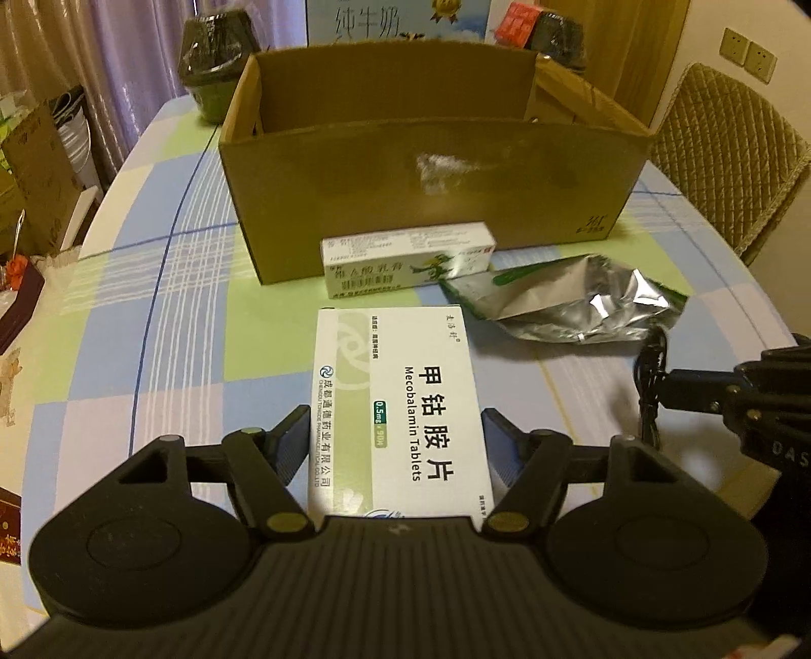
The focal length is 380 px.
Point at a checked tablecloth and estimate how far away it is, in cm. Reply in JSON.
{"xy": [151, 315], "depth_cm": 26.5}
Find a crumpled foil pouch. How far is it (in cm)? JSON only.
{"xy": [573, 303], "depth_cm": 23.4}
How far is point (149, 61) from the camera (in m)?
0.951
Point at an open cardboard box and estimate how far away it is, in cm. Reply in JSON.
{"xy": [431, 172], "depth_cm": 23.6}
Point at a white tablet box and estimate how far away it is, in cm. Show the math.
Location: (398, 411)
Edges: (311, 412), (480, 416)
Apparent size = √((480 - 311)² + (416 - 412)²) = 169 px
Real size ≈ 6.8 cm
Depth = focal length × real size / apparent size = 380 × 6.8 / 169 = 15.3 cm
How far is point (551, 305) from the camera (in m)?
0.230
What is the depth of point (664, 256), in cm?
34.1
